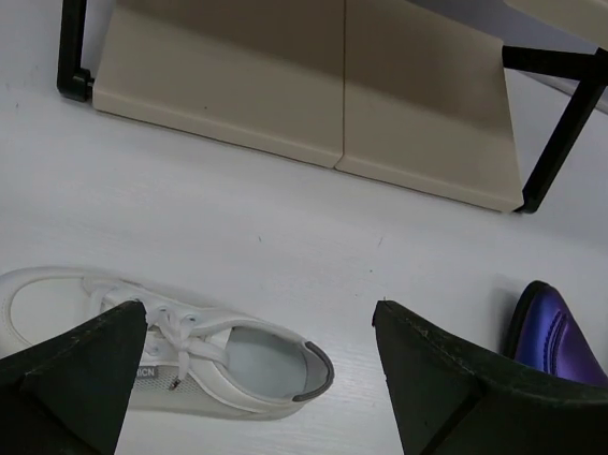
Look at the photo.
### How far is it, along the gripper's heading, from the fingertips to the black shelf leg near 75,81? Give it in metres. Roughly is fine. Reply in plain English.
Ignoring sideways offset, the black shelf leg near 75,81 is ahead of the fingertips along the gripper's pointing direction by 0.25 metres.

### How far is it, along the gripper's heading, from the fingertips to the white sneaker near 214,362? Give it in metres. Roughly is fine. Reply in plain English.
Ignoring sideways offset, the white sneaker near 214,362 is ahead of the fingertips along the gripper's pointing direction by 0.04 metres.

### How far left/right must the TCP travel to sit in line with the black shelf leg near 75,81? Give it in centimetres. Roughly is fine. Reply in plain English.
The off-center distance of the black shelf leg near 75,81 from the gripper centerline is 16 centimetres to the left.

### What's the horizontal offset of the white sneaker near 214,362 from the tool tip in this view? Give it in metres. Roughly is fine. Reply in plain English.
Compared with the fingertips, the white sneaker near 214,362 sits off to the side by 0.03 metres to the left.

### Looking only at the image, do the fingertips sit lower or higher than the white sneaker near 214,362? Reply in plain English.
The fingertips are higher in the image.

